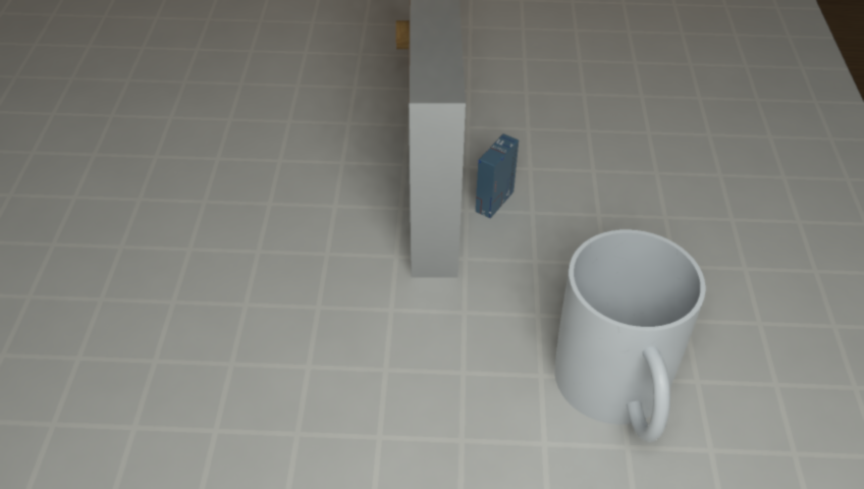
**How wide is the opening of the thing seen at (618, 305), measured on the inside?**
approximately 0.080m

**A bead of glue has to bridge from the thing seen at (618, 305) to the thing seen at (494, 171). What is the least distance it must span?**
approximately 0.136m

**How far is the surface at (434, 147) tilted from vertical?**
approximately 0°

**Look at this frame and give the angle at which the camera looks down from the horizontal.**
approximately 46°

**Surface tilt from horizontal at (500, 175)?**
approximately 90°

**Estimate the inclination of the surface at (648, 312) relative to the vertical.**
approximately 1°

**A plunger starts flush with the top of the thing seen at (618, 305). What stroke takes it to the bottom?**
approximately 0.104m

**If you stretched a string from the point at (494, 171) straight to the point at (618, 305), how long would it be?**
approximately 0.150m

